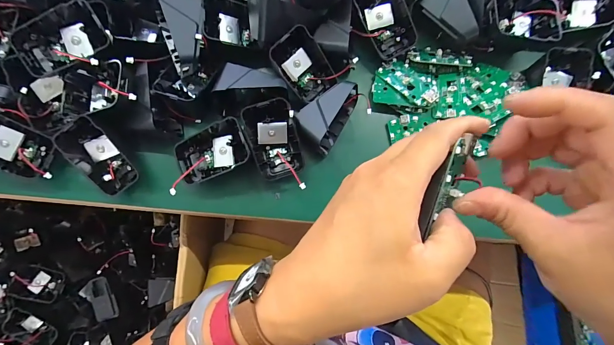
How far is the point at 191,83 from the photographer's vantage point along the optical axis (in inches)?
11.51

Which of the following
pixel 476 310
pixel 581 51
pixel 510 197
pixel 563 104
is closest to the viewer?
pixel 563 104

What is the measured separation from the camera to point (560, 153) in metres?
0.17

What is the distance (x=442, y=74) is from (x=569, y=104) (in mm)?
198

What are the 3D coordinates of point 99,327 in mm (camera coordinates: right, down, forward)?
(-316, 236, 465)

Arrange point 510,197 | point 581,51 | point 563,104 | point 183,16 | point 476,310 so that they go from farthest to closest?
point 476,310 → point 581,51 → point 183,16 → point 510,197 → point 563,104

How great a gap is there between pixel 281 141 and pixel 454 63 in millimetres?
186

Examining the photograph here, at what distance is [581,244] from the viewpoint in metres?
0.14

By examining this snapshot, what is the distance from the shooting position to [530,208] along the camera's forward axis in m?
0.16

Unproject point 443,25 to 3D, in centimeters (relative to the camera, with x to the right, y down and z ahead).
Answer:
(13.2, -14.2, 29.6)

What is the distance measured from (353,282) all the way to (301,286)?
0.088 ft

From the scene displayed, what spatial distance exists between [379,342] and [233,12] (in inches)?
12.80

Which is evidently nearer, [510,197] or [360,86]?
[510,197]

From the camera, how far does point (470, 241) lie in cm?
15.1

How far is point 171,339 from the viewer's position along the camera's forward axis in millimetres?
197

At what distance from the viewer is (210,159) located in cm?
28.9

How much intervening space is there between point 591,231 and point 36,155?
413 millimetres

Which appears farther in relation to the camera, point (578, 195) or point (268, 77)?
point (268, 77)

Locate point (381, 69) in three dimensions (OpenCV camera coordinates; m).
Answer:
(0.075, -0.104, 0.309)

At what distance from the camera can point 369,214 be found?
14.3cm

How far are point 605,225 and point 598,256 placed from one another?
0.57 inches

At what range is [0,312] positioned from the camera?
0.47m

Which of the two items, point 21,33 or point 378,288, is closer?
point 378,288
